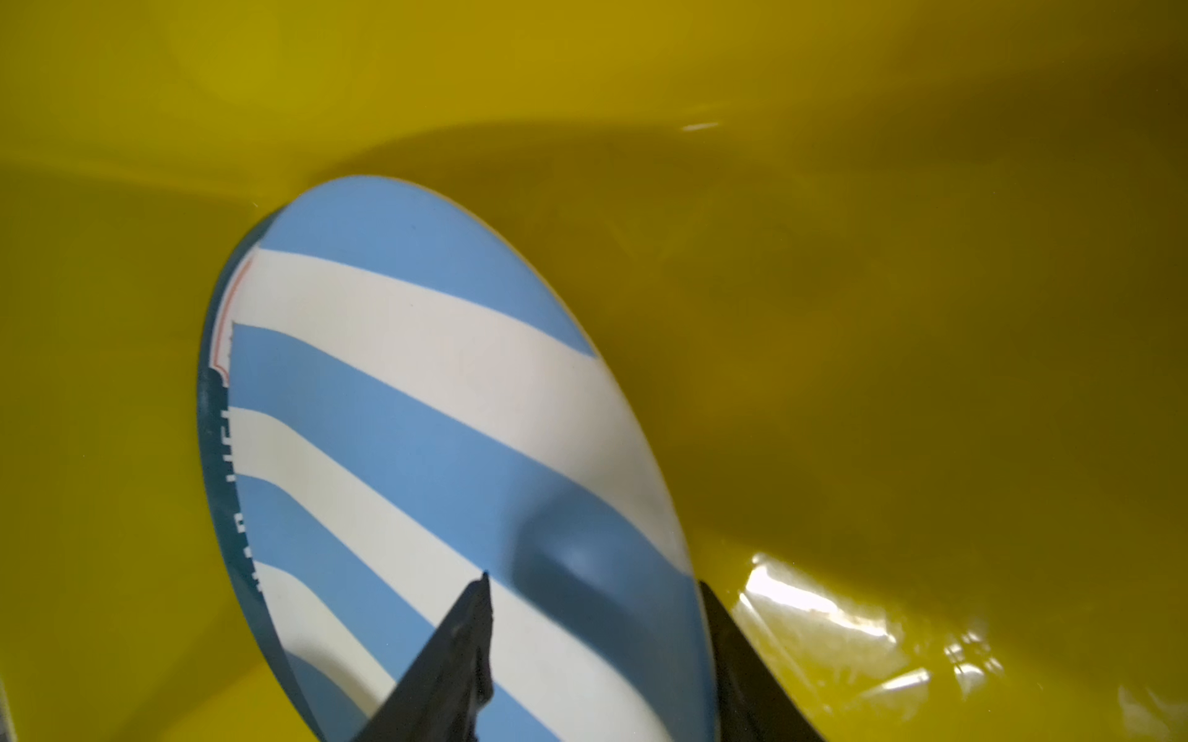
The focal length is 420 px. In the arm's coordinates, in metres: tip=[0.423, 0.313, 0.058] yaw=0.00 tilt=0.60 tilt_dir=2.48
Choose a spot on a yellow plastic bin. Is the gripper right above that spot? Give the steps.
Yellow plastic bin: pixel (847, 212)
Spot straight below the gripper: (578, 601)
Offset right in the picture ≈ 0.049 m
Offset up in the picture ≈ 0.081 m
Picture right, in the arm's axes = (cos(yaw), sin(yaw)) = (cos(0.00), sin(0.00)) = (1.000, 0.000)
Picture up, in the arm's axes = (-sin(yaw), cos(yaw)) = (0.000, 1.000)
Move = offset right · picture right + offset up · picture up = 0.049 · (1.000, 0.000) + 0.081 · (0.000, 1.000) = (0.049, 0.081) m
Target = tip + move = (0.423, 0.313) + (0.049, 0.081) = (0.472, 0.394) m
Length of the move = √(0.049² + 0.081²) = 0.095 m
Lined up (within 0.02 m)? 0.095 ≥ 0.02, so no
